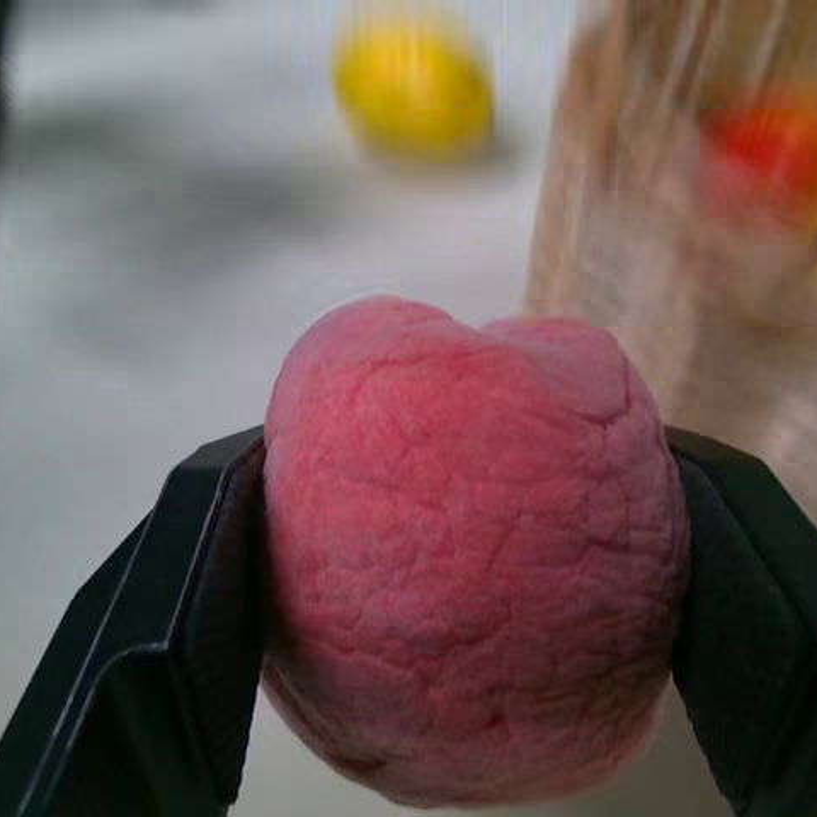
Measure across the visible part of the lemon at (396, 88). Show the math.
Real span ≈ 6.6 cm
Opposite edges: (337, 88), (491, 88)
Apparent span = 491 − 337 = 154 px
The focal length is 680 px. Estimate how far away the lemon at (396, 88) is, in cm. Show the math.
Distance from the camera = focal length × real span / apparent span = 680 × 6.6 / 154 = 29.1 cm
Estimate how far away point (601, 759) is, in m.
0.074
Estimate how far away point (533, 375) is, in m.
0.074
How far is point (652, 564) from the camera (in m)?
0.071
